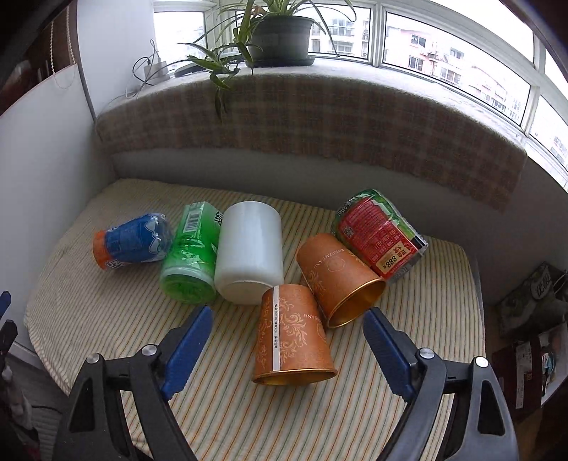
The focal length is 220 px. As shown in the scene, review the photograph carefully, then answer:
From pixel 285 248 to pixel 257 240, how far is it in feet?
0.271

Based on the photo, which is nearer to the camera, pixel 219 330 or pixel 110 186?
pixel 219 330

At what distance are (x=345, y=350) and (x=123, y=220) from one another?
434mm

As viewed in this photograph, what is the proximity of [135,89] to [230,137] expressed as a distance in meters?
0.458

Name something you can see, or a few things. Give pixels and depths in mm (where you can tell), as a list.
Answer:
- window ledge (320,121)
- green cup (190,257): 211 mm
- red cup (378,236): 208 mm
- blue-orange cup (131,241): 234 mm
- orange patterned cup (291,337): 159 mm
- potted plant (277,35)

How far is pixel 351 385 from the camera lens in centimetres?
18.2

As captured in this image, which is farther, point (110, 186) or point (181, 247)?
point (110, 186)

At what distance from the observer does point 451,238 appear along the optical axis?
0.338 meters

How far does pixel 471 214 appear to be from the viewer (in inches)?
11.12

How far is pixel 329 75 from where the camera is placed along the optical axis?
0.221m

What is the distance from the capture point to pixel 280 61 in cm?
30.4

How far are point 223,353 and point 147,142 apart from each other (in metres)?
0.458

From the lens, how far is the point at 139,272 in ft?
0.881

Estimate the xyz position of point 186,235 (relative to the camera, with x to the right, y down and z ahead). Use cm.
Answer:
(-11.2, -1.3, 23.1)

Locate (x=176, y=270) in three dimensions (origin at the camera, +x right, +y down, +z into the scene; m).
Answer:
(-0.108, 0.023, 0.198)

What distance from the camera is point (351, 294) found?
6.90 inches

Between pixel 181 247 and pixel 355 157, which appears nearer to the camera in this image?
pixel 181 247

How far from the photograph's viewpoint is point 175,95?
282mm
